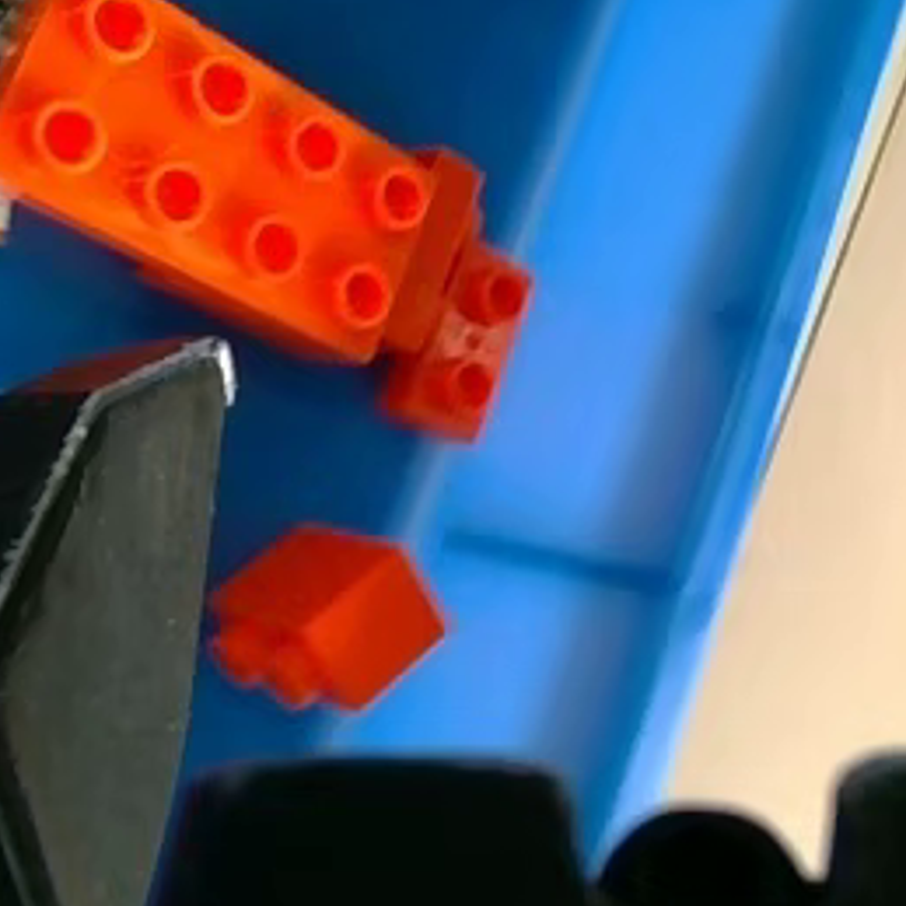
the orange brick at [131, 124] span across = 0.03m.
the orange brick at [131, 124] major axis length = 0.06m.
